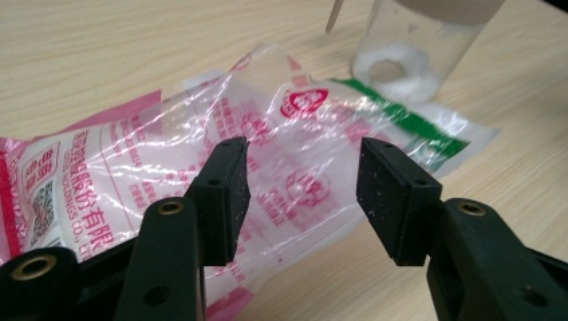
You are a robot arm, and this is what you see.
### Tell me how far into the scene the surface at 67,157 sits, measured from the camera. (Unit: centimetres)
approximately 12.4 cm

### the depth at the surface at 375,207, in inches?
approximately 3.7 in

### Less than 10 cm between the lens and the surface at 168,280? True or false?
true

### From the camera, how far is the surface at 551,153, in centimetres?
approximately 24.2 cm

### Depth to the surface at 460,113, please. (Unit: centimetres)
approximately 25.6 cm

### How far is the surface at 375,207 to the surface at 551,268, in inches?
approximately 1.7 in

